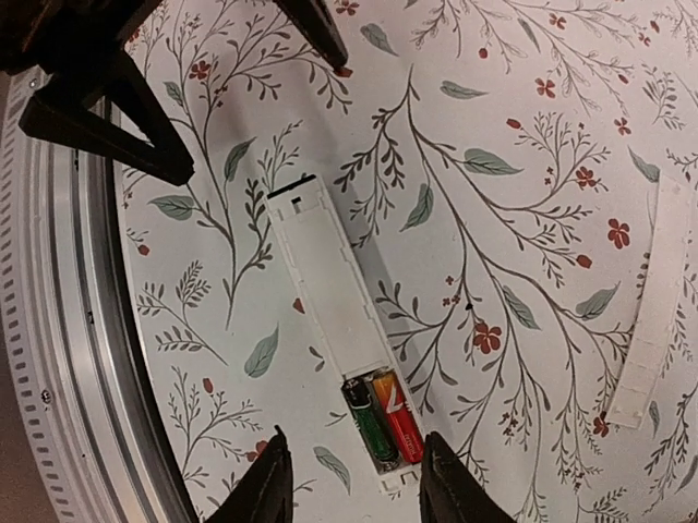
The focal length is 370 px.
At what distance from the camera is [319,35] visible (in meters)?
0.104

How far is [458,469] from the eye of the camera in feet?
0.233

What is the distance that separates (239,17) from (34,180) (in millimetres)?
203

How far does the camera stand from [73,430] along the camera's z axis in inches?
7.43

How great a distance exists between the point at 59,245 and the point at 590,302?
1.095 feet

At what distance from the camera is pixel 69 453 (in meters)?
0.186

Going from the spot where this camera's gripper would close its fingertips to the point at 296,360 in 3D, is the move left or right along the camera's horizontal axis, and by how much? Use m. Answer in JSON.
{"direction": "left", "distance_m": 0.029}

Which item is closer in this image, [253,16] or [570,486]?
[570,486]

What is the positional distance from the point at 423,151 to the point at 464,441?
0.490 ft

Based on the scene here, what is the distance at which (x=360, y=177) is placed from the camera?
18.7cm

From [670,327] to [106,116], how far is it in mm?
386

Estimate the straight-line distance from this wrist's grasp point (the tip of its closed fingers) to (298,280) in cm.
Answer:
8.4

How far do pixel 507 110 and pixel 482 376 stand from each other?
0.142 metres

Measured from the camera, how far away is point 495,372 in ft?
0.551

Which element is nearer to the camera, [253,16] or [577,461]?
[577,461]

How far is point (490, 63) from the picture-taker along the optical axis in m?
0.187

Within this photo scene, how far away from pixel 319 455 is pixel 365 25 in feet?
0.813

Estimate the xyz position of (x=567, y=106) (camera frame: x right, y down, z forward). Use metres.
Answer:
(0.126, -0.089, 0.179)

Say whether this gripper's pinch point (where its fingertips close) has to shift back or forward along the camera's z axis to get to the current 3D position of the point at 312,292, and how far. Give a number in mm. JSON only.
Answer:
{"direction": "forward", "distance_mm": 66}

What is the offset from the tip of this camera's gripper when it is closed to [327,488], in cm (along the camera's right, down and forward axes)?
(-1.3, 6.8, 7.6)

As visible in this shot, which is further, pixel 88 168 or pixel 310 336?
pixel 88 168

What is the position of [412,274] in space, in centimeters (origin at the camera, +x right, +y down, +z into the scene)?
(3.0, 0.7, 17.8)

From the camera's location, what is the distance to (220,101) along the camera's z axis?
203mm

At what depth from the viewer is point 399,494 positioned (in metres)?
0.166

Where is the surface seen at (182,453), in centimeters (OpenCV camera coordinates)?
(-9.7, 11.3, 18.0)
